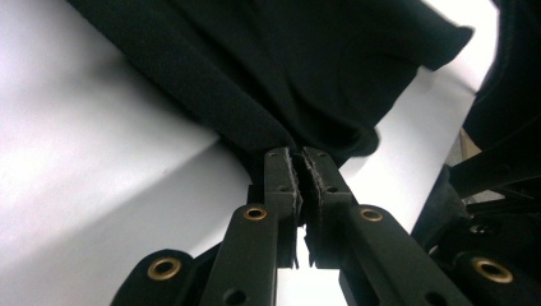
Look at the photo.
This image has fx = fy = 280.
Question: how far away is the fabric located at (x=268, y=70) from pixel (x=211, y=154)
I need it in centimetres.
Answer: About 5.5 centimetres.

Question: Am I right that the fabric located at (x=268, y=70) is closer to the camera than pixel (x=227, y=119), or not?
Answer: Nope.

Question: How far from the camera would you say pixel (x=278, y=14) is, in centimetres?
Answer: About 18.3 centimetres.

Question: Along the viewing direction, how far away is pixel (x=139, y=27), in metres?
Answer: About 0.099 metres.

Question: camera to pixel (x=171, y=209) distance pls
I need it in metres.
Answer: About 0.119 metres.

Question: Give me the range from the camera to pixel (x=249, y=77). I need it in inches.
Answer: About 5.8 inches.

